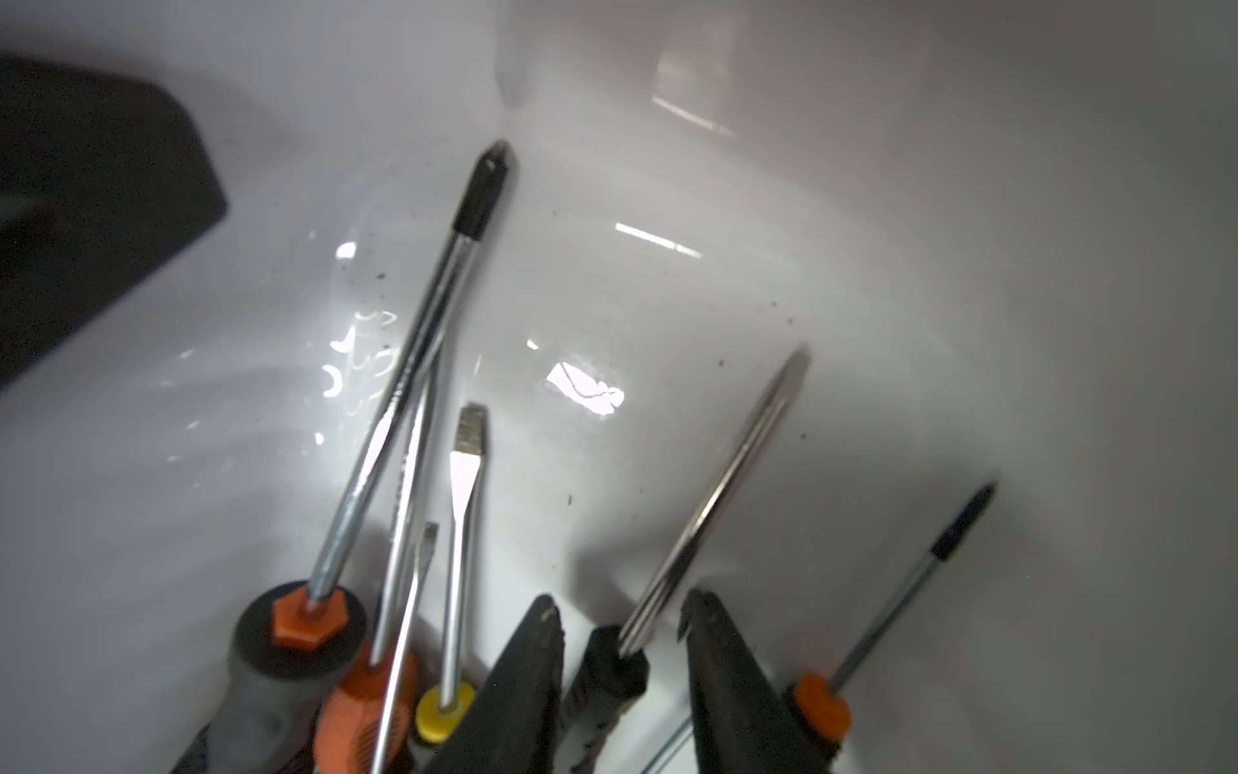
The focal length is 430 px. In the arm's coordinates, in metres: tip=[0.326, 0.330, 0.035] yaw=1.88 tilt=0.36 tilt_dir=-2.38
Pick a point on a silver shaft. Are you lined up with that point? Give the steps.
Silver shaft: pixel (780, 393)
Spot straight below the gripper: (628, 598)
Gap right in the picture: about 0.030 m
Gap up in the picture: about 0.049 m
Picture right, in the arm's axes = (cos(yaw), sin(yaw)) = (cos(1.88), sin(1.88)) = (-0.304, 0.953)
Picture up, in the arm's axes = (-sin(yaw), cos(yaw)) = (-0.953, -0.304)
Move = gap right * picture right + gap up * picture up = 0.030 * (-0.304, 0.953) + 0.049 * (-0.953, -0.304) = (-0.056, 0.014) m
New position = tip + move = (0.326, 0.330) + (-0.056, 0.014) = (0.270, 0.344) m
Length of the move = sqrt((-0.056)^2 + 0.014^2) = 0.058 m
Lined up (within 0.02 m)? 0.058 >= 0.02, so no
